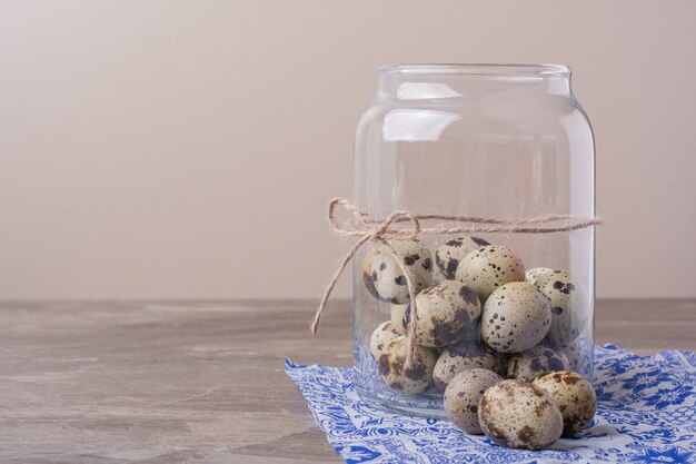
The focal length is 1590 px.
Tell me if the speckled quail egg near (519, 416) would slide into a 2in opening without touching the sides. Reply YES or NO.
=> YES.
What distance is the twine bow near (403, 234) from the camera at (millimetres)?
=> Roughly 640mm from the viewpoint.
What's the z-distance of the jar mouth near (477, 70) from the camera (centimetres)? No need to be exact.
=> Estimated at 64cm.
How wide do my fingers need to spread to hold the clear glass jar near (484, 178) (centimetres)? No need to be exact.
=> Roughly 10cm.
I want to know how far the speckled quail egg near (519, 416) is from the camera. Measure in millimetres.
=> The depth is 578mm.
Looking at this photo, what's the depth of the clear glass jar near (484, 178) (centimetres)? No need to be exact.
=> Close to 65cm.
